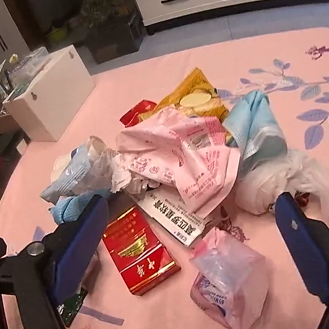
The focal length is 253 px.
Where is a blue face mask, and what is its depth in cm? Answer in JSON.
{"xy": [257, 126], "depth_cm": 21.6}
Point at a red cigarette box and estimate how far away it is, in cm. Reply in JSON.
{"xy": [138, 252], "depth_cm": 23.2}
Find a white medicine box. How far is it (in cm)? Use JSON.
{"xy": [176, 220], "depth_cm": 24.9}
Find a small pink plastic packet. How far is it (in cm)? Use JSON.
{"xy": [229, 281], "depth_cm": 15.9}
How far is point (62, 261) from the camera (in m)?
0.065
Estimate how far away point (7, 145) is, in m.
0.471
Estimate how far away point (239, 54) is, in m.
0.490
